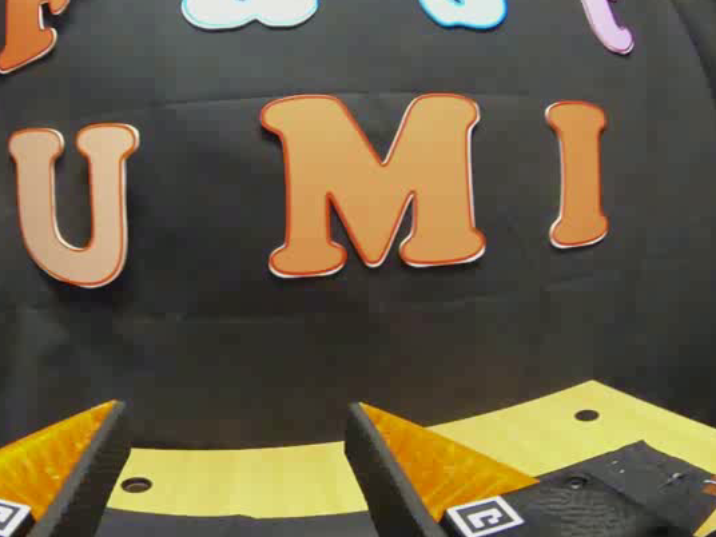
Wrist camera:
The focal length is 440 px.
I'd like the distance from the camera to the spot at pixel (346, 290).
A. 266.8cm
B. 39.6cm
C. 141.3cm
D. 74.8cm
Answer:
D
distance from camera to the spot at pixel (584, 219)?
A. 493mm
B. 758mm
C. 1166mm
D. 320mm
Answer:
B
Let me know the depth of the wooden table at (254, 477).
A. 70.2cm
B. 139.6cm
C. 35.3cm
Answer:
A
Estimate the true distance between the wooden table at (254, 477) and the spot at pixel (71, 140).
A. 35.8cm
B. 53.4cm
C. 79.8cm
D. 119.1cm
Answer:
C
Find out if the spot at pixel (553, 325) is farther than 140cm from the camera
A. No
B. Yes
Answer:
A
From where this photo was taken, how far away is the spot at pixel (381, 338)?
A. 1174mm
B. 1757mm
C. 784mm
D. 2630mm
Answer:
C
